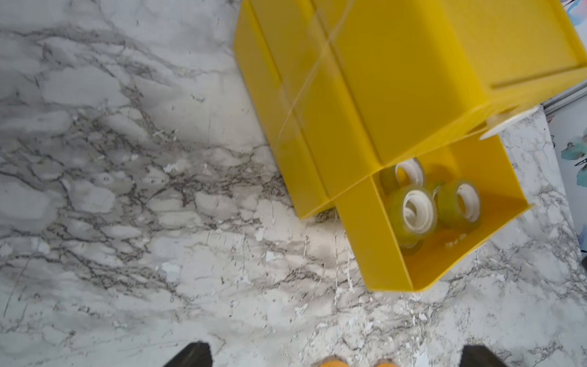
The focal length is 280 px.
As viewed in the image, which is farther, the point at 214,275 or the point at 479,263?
the point at 479,263

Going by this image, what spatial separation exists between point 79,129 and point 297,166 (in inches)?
7.34

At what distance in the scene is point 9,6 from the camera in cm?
28.7

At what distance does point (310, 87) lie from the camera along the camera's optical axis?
220 millimetres

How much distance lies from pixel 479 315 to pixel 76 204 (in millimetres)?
472

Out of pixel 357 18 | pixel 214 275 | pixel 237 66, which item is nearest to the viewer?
pixel 357 18

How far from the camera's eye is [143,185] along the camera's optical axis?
0.28 m

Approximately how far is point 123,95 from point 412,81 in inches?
10.44

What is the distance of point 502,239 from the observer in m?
0.42

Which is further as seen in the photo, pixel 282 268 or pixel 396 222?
pixel 282 268

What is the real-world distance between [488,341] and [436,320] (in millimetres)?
100

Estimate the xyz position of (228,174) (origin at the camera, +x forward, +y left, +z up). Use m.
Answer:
(0.303, 0.063, 0.008)

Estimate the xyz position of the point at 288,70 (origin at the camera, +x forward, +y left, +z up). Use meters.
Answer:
(0.245, 0.002, 0.088)

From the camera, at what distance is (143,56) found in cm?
31.2

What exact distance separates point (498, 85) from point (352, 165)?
0.10 m

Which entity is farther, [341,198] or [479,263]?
[479,263]

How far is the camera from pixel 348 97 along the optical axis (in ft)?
0.62

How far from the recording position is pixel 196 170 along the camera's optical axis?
29.4cm

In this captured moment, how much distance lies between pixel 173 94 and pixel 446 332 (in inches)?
16.15

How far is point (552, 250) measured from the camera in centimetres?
46.0

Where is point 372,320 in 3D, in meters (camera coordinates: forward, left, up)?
(0.305, -0.091, -0.146)

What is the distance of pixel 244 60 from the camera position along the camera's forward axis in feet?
1.06

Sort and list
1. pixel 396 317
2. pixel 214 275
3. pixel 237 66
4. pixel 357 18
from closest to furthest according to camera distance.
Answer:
pixel 357 18, pixel 214 275, pixel 396 317, pixel 237 66
